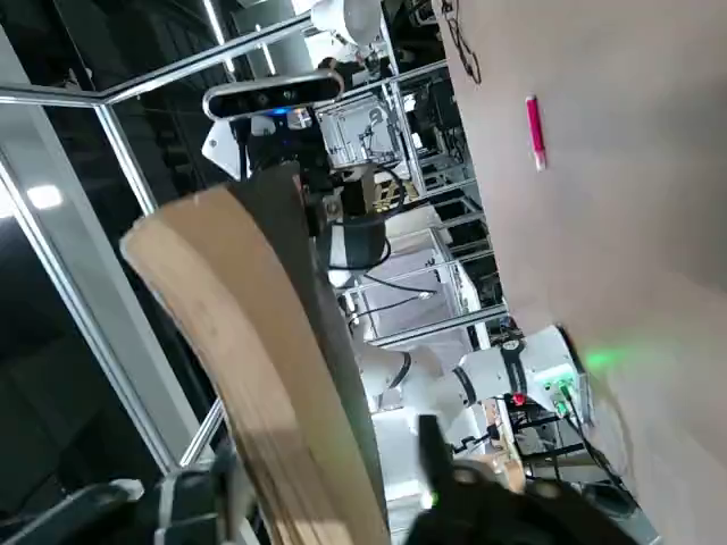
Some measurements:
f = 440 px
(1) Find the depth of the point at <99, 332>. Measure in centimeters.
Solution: 116.7 centimeters
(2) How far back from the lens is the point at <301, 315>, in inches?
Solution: 5.7 inches
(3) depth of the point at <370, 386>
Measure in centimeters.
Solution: 101.9 centimeters
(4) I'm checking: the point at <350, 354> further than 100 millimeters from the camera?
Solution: Yep
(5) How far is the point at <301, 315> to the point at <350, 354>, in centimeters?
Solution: 9.4 centimeters
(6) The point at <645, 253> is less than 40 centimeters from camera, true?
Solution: Nope
